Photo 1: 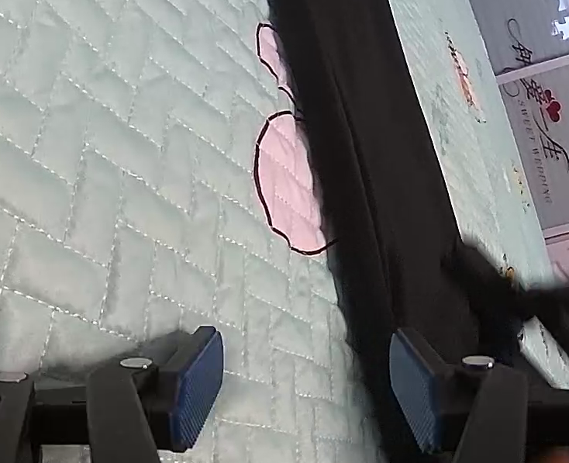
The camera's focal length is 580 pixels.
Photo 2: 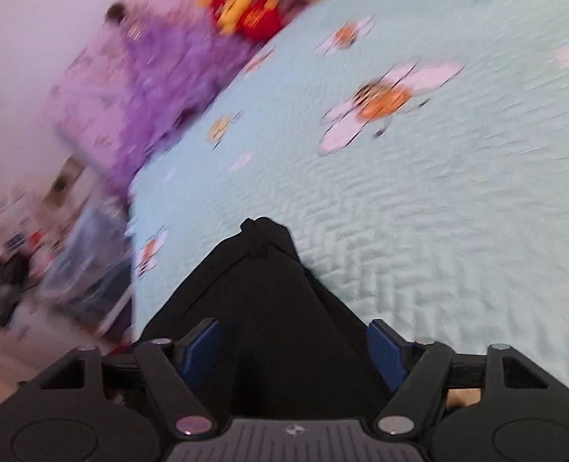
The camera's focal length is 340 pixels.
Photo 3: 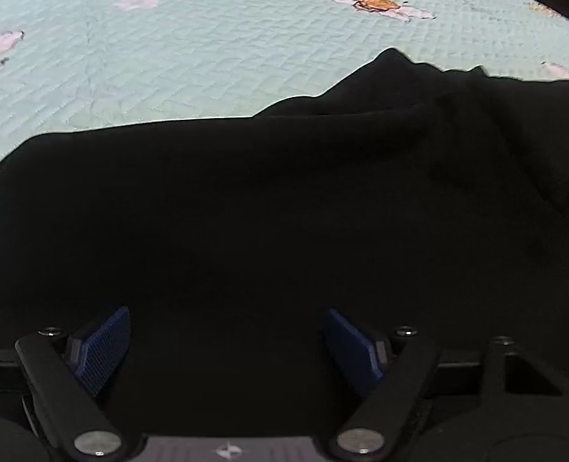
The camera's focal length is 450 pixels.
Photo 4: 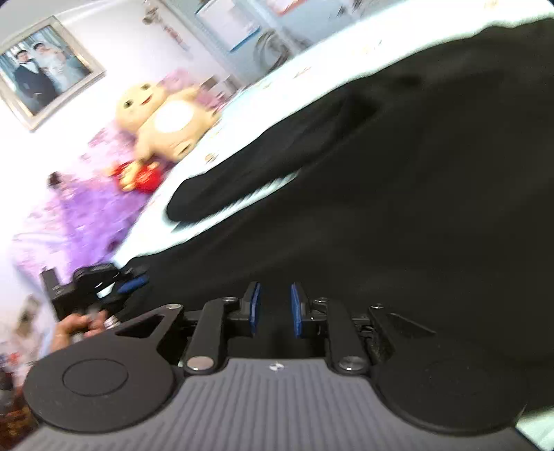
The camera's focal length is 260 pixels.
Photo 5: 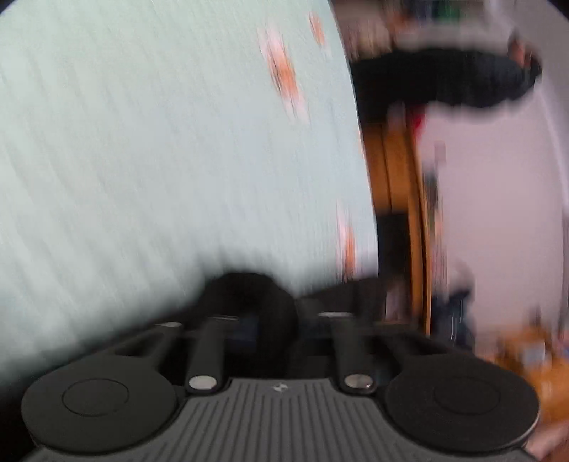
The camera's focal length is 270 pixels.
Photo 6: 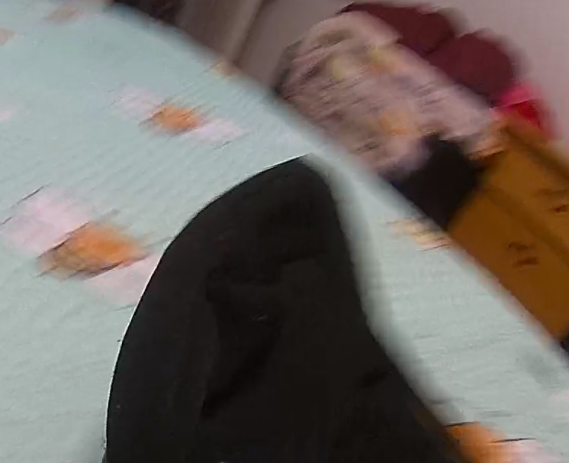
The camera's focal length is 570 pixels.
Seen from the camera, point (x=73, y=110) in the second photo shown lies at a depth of 107.9 centimetres.
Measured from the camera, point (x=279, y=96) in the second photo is 61.3 centimetres away.
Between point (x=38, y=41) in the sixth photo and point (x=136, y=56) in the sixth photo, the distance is 20.6 centimetres.
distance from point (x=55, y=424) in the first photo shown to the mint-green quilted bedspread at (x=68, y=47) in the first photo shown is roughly 9.9 centimetres
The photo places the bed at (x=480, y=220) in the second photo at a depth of 20.7 centimetres.
